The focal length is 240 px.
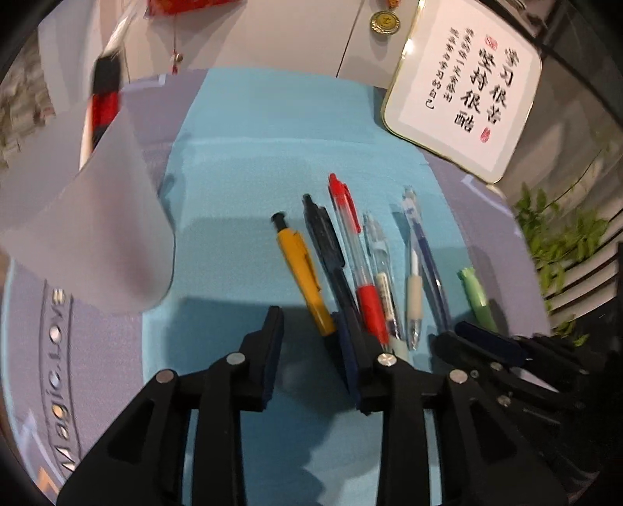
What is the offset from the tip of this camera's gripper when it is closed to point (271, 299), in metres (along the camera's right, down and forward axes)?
(-0.023, -0.009, 0.002)

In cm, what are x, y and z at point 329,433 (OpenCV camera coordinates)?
(0.9, 9.9, 10.4)

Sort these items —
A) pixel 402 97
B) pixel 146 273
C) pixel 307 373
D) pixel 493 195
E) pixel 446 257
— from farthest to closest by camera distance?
pixel 493 195 → pixel 402 97 → pixel 446 257 → pixel 307 373 → pixel 146 273

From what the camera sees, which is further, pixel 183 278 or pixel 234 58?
pixel 234 58

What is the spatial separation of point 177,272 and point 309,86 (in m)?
0.273

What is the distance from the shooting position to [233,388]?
0.217ft

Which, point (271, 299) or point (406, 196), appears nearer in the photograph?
point (271, 299)

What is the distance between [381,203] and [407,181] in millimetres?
48

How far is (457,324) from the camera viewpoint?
5.71 inches

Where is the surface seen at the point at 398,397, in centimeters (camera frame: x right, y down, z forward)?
(2.6, 4.3, 5.9)

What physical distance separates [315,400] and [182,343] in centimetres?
7.9

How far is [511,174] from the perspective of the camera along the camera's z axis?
588 millimetres

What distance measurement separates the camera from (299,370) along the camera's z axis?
11.8 centimetres

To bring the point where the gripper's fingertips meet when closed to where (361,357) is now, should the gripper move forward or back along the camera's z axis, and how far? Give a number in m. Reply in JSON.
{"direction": "back", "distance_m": 0.049}

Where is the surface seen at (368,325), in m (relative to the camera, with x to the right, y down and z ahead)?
(0.032, 0.041, 0.131)

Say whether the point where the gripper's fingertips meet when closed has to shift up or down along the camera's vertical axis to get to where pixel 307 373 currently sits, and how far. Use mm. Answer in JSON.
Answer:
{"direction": "down", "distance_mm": 30}

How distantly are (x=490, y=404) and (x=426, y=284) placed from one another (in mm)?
119

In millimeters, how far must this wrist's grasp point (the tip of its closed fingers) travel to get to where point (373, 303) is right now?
37

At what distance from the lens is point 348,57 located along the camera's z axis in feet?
1.328

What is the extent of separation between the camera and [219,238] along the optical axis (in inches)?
5.59

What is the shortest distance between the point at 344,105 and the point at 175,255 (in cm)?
24.6

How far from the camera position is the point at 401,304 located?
5.87 inches

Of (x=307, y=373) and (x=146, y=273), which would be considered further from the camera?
(x=307, y=373)

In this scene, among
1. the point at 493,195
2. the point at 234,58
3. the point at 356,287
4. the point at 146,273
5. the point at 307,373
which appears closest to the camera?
the point at 146,273

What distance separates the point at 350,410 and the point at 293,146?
20.2cm

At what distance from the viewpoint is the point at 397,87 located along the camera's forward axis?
20.4 cm

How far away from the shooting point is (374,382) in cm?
7.2
